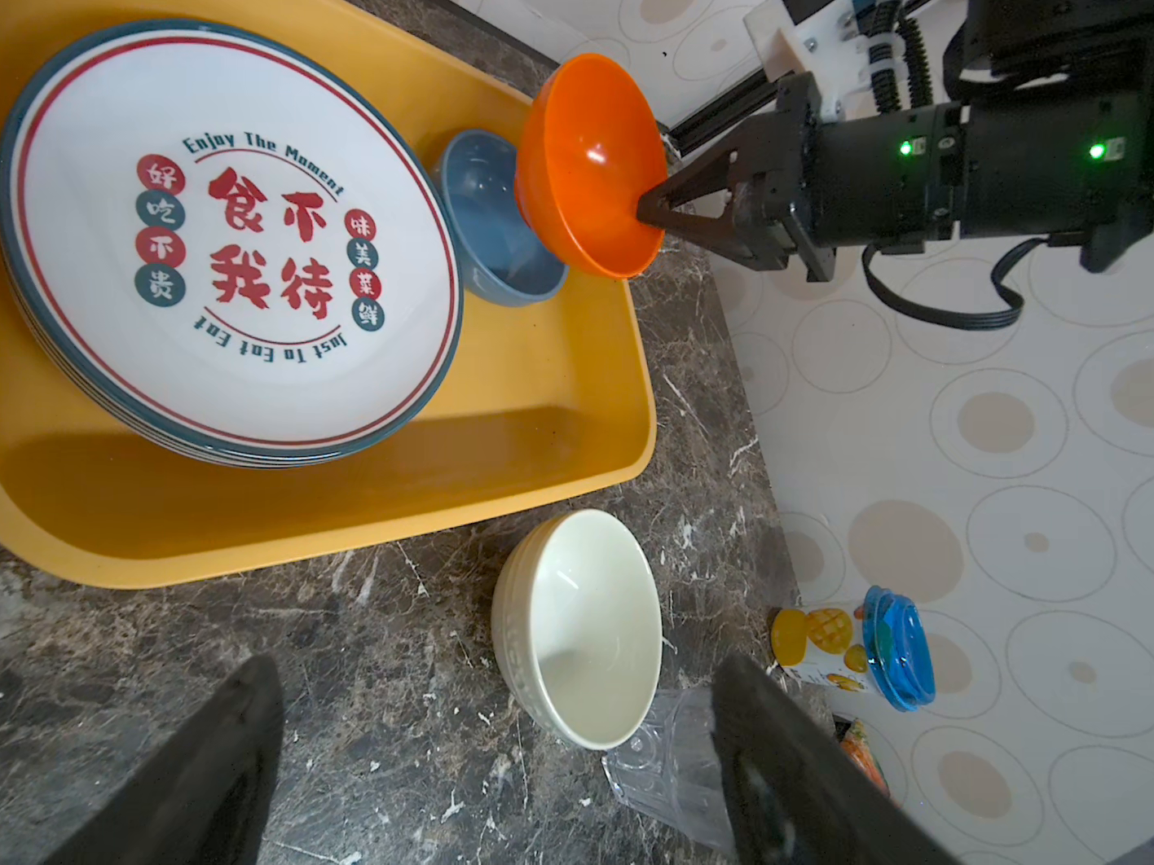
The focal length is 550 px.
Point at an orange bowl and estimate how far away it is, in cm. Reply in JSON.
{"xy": [594, 160], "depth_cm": 34.5}
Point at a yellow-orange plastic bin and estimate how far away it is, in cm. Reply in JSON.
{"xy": [534, 428], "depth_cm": 39.7}
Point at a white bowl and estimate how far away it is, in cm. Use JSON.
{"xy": [578, 612], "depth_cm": 35.7}
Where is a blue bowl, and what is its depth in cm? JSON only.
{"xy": [513, 248], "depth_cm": 42.2}
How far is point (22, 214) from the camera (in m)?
0.192
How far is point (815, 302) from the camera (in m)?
0.671
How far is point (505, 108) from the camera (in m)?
0.371
